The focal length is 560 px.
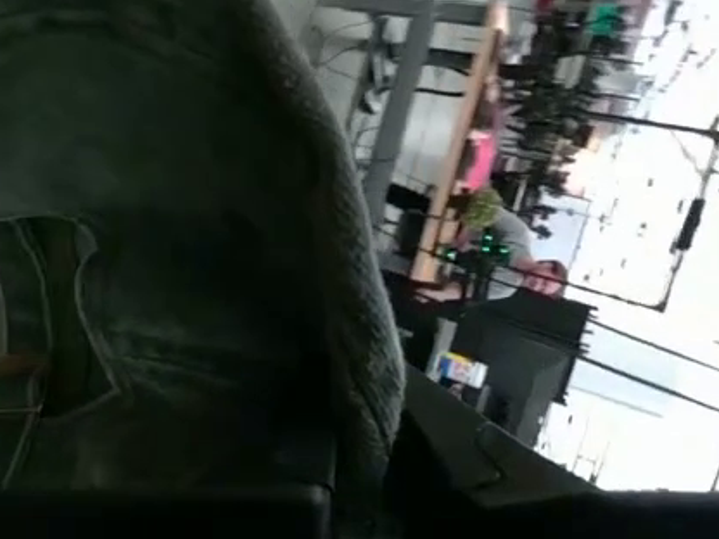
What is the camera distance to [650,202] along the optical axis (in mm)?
3743

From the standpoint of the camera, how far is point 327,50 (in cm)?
279.6

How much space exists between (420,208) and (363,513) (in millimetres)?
2577

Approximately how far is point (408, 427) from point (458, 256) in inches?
104.24

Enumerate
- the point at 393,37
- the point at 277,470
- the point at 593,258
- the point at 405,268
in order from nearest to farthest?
the point at 277,470, the point at 405,268, the point at 393,37, the point at 593,258

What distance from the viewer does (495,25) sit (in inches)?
95.02

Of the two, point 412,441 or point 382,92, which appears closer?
point 412,441

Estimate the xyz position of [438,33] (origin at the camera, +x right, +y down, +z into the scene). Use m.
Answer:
(0.364, -1.121, 2.723)

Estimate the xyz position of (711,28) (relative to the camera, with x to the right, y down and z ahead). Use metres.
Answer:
(2.437, -1.685, 4.203)

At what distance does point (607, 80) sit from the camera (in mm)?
4306

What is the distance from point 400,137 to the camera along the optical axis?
2553mm

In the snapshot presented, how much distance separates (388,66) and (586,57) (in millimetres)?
2239

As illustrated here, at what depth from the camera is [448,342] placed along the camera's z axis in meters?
2.59

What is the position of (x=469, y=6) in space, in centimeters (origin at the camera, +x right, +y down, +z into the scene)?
(48.2, -118.0, 258.0)

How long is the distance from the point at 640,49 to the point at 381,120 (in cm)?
270.5

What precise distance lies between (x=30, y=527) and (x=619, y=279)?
4073 millimetres

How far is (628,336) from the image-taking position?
4093 millimetres

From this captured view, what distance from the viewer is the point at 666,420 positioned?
13.022 ft

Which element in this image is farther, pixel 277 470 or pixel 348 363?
pixel 348 363

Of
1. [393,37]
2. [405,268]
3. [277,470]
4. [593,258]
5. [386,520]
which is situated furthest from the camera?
[593,258]

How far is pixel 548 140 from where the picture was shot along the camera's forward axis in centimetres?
385.2

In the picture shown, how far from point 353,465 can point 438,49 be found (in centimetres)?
284.0
